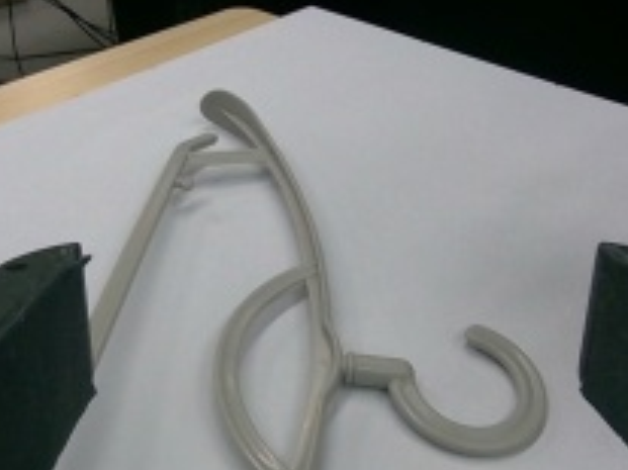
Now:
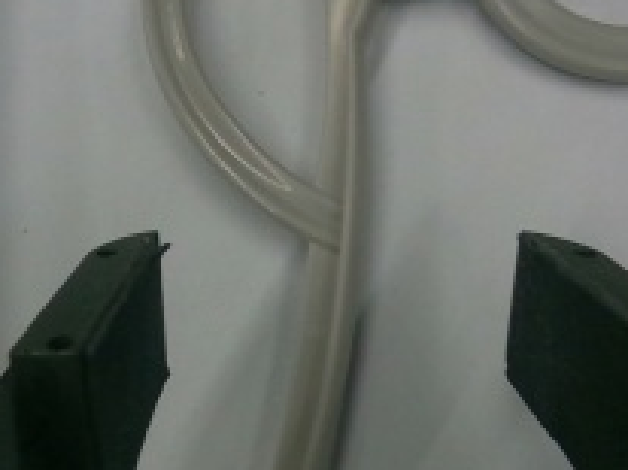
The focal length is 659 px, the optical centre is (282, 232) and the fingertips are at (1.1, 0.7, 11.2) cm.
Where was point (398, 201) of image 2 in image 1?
out of view
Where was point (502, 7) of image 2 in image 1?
[402, 402]
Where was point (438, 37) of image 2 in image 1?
[367, 412]
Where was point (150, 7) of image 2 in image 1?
[219, 354]
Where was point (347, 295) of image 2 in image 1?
out of view
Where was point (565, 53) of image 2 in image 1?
[435, 433]
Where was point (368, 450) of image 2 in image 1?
out of view
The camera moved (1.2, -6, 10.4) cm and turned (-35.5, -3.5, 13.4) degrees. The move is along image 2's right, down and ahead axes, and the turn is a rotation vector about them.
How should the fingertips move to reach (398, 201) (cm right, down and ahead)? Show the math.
In image 1: out of view, so can't triangulate
Depth by eye ≈ 13.1 cm
Right of the camera = (x − centre x) × depth / focal length = (398 − 282) × 13.1 / 659 = 2.3 cm
Down from the camera = (y − centre y) × depth / focal length = (201 − 232) × 13.1 / 659 = -0.6 cm
From the fingertips = (right, down, depth) − fingertips = (2.3, -0.6, 13.1) − (1.1, 0.7, 11.2) = (1.2, -1.3, 1.9) cm
If I closed now, would that point be between the fingertips? no
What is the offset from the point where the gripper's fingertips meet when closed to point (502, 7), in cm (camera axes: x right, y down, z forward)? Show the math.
In image 1: (402, 402)
Lens distortion: small
With the camera's turn undone = (402, 402) rotated by (35.5, 3.5, -13.4) degrees = (440, -60)
Disparity in y = -60 − 7 = -67 px
Pixels from centre = -60 − 232 = -292 px
Depth = (focal length × move down − pixels from centre × move ahead) / disparity = (659 × (-6) − (-292) × 10.4) / (-67) = (-3954 − (-3036.8)) / (-67) = -917.2 / (-67) = 13.7 cm
Right of the camera = (x − centre x) × depth / focal length = (502 − 282) × 13.7 / 659 = 4.6 cm
Down from the camera = (y − centre y) × depth / focal length = (7 − 232) × 13.7 / 659 = -4.7 cm
From the fingertips = (right, down, depth) − fingertips = (4.6, -4.7, 13.7) − (1.1, 0.7, 11.2) = (3.5, -5.4, 2.5) cm
If I closed now, would that point be between the fingertips? no
